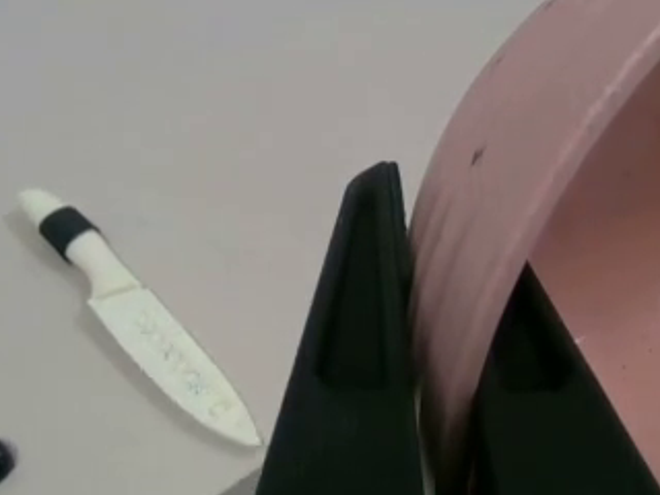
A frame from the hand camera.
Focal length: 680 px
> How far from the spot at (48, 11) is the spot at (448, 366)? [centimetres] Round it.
65 cm
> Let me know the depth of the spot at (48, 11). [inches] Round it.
24 in
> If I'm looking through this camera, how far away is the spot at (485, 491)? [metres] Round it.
0.07 m
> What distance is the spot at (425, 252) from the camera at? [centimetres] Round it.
9 cm
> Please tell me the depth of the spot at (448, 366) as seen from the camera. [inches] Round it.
3 in
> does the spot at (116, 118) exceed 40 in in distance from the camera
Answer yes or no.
no
